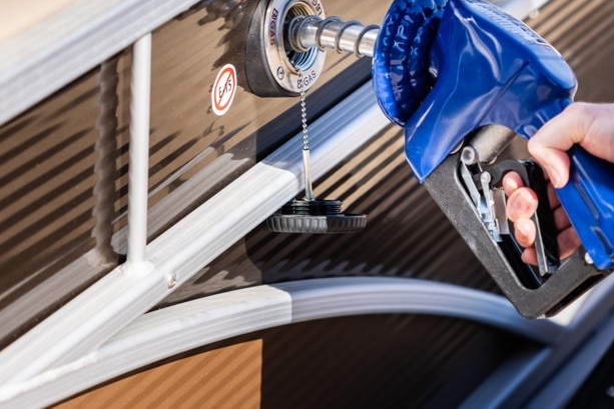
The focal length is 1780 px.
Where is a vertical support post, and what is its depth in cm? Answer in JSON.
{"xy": [138, 156], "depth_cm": 139.4}
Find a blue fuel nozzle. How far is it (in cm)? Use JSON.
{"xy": [506, 97], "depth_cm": 143.9}
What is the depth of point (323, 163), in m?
1.612
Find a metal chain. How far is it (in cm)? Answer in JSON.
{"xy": [305, 148], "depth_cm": 156.8}
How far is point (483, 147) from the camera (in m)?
1.461
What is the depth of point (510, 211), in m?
1.453
